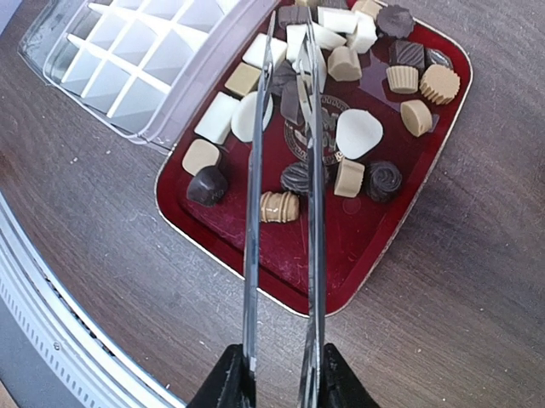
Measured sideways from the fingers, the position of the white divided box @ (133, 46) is 12.6 centimeters left.
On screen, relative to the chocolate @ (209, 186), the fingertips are lower.
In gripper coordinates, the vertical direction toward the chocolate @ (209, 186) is up.
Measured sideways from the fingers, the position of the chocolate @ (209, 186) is 4.7 centimeters left.
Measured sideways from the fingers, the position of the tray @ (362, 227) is 5.8 centimeters right.
